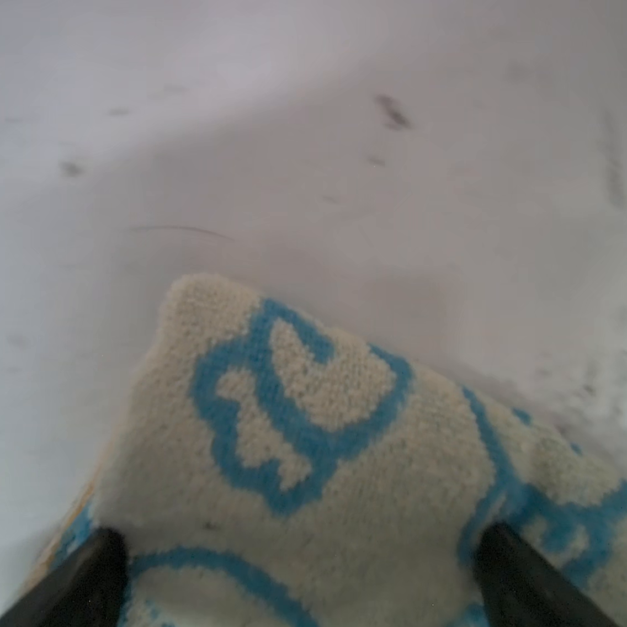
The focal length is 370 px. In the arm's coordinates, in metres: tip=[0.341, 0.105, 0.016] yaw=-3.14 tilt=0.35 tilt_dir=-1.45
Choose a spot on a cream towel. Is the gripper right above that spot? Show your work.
Cream towel: at (320, 459)
Going straight down, the gripper lands at: (305, 524)
Error right in the picture ≈ 0.004 m
Error up in the picture ≈ 0.022 m
Picture right, in the arm's axes = (cos(yaw), sin(yaw)) = (cos(-3.14), sin(-3.14)) = (-1.000, -0.002)
Picture up, in the arm's axes = (-sin(yaw), cos(yaw)) = (0.002, -1.000)
Move = error right × picture right + error up × picture up = 0.004 × (-1.000, -0.002) + 0.022 × (0.002, -1.000) = (-0.004, -0.022) m
Target = tip + move = (0.341, 0.105) + (-0.004, -0.022) = (0.337, 0.083) m
Distance to move = √((-0.004)² + (-0.022)²) = 0.022 m
Lined up (within 0.02 m)? 0.022 ≥ 0.02, so no
